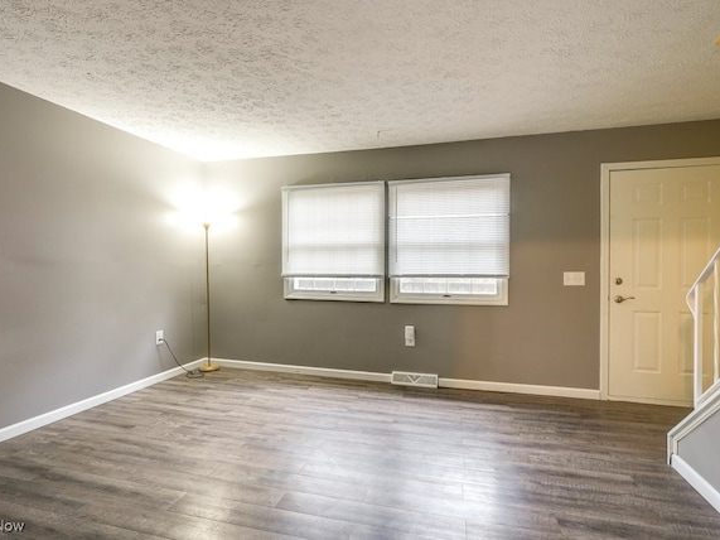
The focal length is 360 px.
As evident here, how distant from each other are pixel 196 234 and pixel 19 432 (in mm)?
2396

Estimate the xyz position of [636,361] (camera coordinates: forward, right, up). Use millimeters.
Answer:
(3324, 2518, -835)

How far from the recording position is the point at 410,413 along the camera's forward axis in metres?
3.10

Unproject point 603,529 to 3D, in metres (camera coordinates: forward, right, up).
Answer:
(1.73, 1.16, -1.23)

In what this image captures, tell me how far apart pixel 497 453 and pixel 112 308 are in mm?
3468

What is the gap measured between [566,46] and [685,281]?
2.43 m

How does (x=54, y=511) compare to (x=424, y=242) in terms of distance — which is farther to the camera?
(x=424, y=242)

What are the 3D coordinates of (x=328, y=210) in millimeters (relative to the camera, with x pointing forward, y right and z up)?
(4041, -352, 667)

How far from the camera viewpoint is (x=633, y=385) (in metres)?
3.33

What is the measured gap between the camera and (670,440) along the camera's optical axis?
2.30 meters

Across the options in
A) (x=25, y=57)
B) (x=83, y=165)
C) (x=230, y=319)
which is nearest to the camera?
(x=25, y=57)

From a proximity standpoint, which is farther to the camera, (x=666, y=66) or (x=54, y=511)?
(x=666, y=66)

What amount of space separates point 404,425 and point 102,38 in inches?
126

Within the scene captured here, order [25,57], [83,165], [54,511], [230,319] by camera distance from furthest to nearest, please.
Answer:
1. [230,319]
2. [83,165]
3. [25,57]
4. [54,511]

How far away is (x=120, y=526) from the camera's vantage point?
5.74 feet

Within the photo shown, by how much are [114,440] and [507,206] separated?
382 centimetres

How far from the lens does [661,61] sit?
2239mm

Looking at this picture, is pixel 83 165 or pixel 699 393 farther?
pixel 83 165

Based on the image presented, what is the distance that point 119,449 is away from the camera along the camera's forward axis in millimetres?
2469

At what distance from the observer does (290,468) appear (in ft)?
7.35

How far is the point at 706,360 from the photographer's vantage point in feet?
10.3

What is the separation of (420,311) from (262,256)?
1.94 meters

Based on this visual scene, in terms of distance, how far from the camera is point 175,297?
4.08 meters
